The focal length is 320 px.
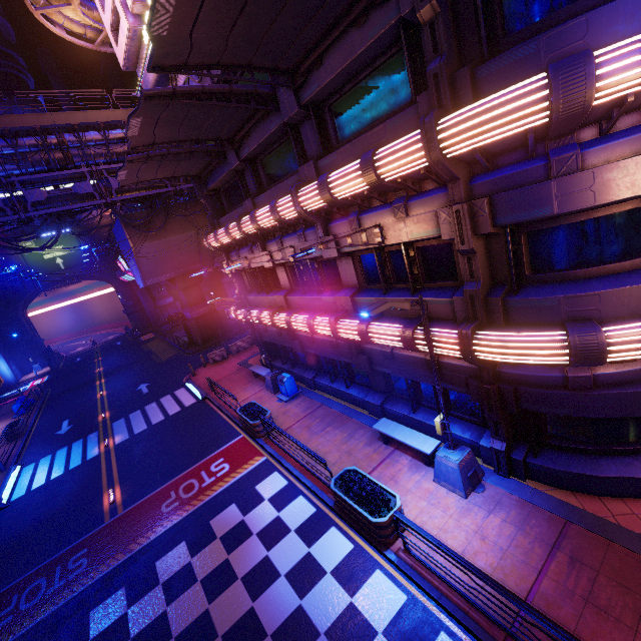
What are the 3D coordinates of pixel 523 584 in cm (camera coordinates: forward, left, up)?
(675, -427, -556)

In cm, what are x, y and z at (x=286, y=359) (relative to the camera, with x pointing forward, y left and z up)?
(2012, 211, -242)

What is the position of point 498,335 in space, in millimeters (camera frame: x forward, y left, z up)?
(7336, -4069, -332)

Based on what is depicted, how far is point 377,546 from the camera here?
27.6 feet

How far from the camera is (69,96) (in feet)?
180

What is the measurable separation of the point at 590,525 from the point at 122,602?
493 inches

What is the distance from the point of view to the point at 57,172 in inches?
845

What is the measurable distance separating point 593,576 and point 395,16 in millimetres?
12399

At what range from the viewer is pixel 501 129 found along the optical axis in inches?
226

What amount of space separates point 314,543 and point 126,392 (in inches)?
945

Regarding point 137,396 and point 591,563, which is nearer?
point 591,563

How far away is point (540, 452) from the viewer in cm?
875

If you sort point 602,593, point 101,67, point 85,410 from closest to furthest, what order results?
point 602,593 < point 85,410 < point 101,67

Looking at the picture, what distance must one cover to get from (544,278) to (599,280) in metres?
0.94

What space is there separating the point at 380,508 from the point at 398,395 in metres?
5.08

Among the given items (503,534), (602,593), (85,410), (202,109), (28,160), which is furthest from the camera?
(85,410)

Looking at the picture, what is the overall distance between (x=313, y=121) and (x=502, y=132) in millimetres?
6184

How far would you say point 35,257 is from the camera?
155ft

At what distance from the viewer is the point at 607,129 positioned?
18.6 ft

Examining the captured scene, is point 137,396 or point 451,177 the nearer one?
point 451,177

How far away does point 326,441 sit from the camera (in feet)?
42.8

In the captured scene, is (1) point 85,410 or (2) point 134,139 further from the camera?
(1) point 85,410

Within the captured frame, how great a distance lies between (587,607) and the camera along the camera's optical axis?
6.13m
